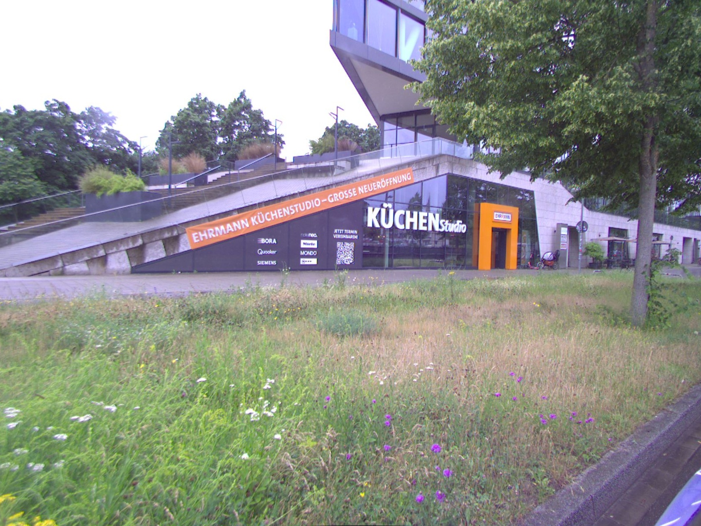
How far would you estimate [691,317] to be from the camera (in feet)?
27.2

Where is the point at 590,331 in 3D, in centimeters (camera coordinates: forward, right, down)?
(628, 351, 96)

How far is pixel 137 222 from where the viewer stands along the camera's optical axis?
57.2 ft

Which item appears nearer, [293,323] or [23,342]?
[23,342]

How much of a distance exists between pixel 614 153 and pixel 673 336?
3110mm

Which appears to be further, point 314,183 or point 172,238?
point 314,183

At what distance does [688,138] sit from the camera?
27.9 feet

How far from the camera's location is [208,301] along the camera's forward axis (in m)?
7.45

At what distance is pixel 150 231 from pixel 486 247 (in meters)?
19.0

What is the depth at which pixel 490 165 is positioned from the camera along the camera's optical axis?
1046cm

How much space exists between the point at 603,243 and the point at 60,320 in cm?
4363

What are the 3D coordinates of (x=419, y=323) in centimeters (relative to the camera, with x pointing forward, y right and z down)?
(675, 108, 90)

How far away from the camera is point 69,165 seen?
3619 centimetres

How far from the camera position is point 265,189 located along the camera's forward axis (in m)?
21.0

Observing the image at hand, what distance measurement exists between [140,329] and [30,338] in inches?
44.3

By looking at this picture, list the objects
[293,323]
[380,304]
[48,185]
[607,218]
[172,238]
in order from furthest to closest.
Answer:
1. [607,218]
2. [48,185]
3. [172,238]
4. [380,304]
5. [293,323]

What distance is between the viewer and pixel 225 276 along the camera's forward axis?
50.7 feet

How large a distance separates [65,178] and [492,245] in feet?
112

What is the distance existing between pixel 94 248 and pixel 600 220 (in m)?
39.6

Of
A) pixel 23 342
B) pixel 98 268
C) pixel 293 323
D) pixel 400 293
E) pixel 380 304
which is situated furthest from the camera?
pixel 98 268

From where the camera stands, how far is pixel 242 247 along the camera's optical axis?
692 inches

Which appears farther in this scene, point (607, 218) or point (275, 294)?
point (607, 218)

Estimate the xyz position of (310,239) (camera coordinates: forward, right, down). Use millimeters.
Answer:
(19372, -1780, -992)
